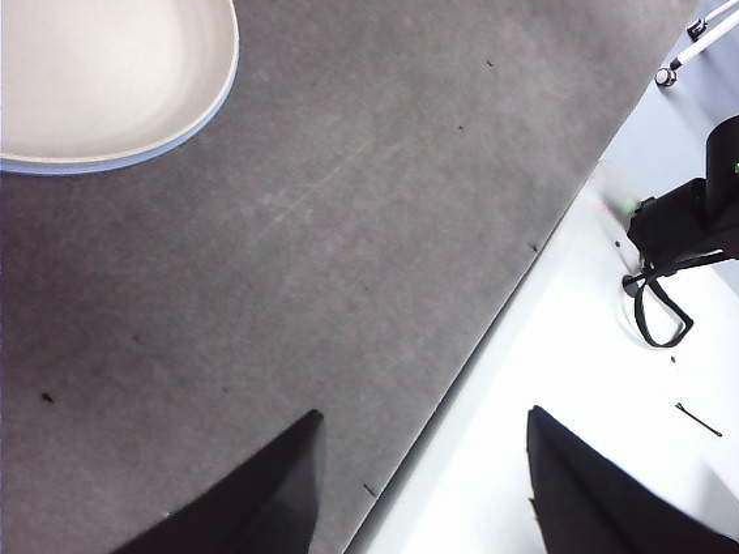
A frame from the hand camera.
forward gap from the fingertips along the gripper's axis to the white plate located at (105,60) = 20.8 centimetres
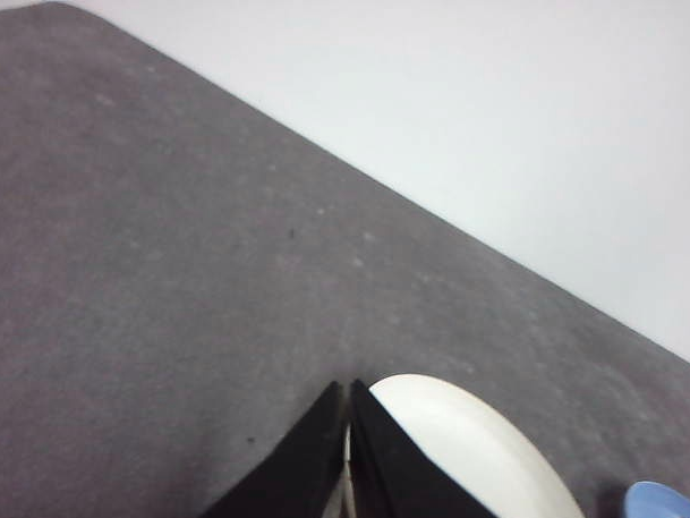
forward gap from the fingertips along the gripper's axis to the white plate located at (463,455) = 20.7 centimetres
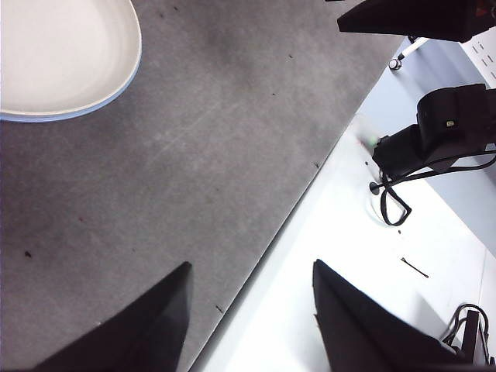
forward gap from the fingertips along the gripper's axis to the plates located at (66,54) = 21.5 centimetres
